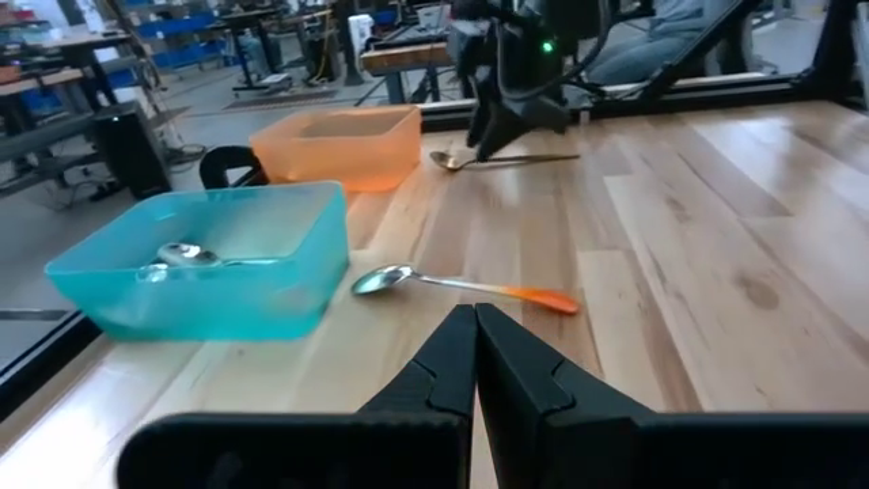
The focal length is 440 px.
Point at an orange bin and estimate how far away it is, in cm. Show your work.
Location: (350, 147)
Opposite edges: (256, 156), (420, 146)
Size in pixels = √((420 − 256)² + (156 − 146)²) = 164 px
Physical size ≈ 19.2 cm
Distance = focal length × physical size / size in pixels = 440 × 19.2 / 164 = 51.5 cm
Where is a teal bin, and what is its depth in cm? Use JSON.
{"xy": [249, 300], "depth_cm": 28.6}
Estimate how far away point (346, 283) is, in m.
0.353
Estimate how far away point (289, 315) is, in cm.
29.4
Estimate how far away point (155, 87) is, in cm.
419.7
